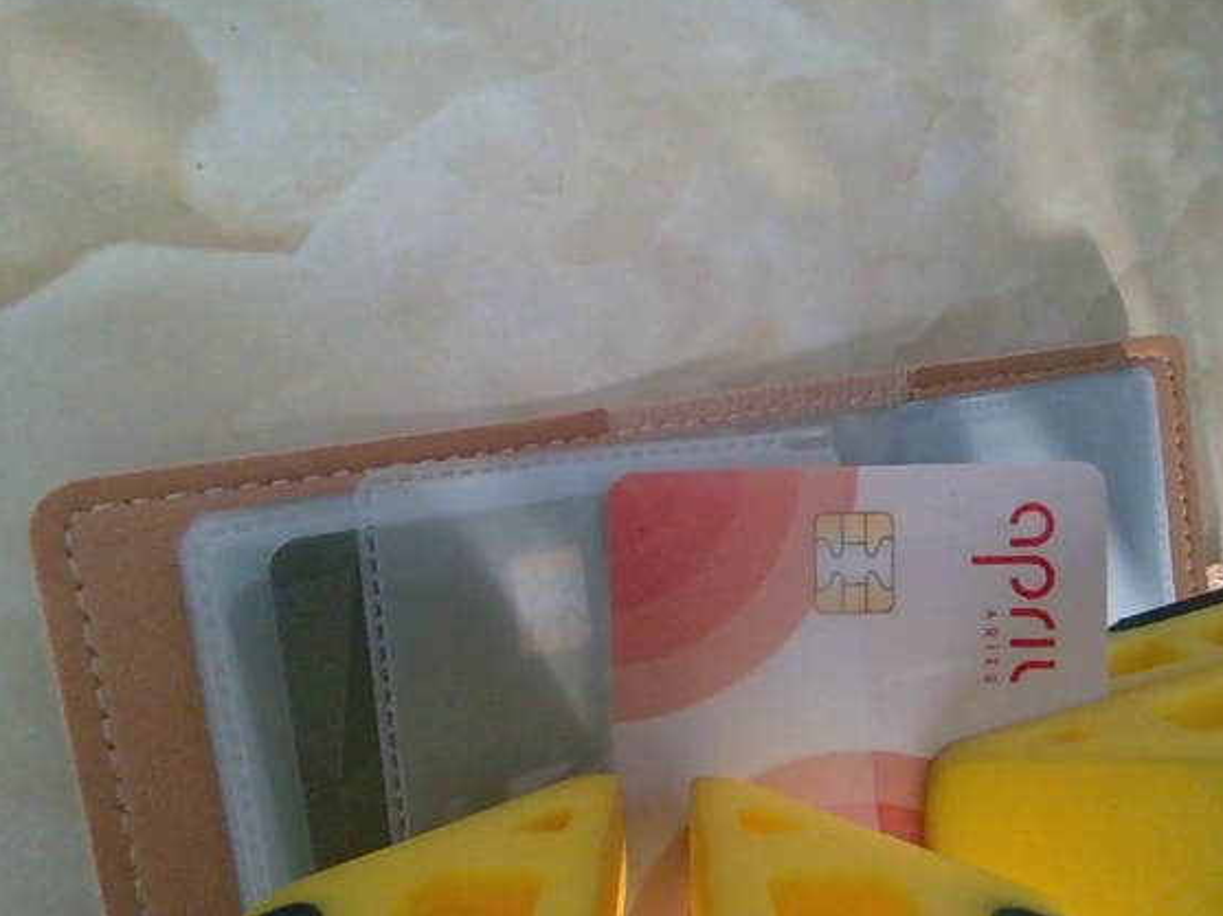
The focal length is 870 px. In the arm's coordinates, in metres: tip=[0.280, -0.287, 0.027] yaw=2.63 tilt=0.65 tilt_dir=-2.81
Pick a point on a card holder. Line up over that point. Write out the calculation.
Card holder: at (113, 673)
Where the gripper would land: (653, 819)
Offset right in the image ≈ -0.052 m
Offset up in the image ≈ 0.018 m
Image right, in the arm's axes = (cos(yaw), sin(yaw)) = (cos(2.63), sin(2.63)) = (-0.872, 0.490)
Image up, in the arm's axes = (-sin(yaw), cos(yaw)) = (-0.490, -0.872)
Move = offset right × image right + offset up × image up = -0.052 × (-0.872, 0.490) + 0.018 × (-0.490, -0.872) = (0.037, -0.041) m
Goal = tip + move = (0.280, -0.287) + (0.037, -0.041) = (0.317, -0.328) m
Distance to move = √(0.037² + (-0.041)²) = 0.055 m
Lined up already (within 0.02 m)? 0.055 ≥ 0.02, so no
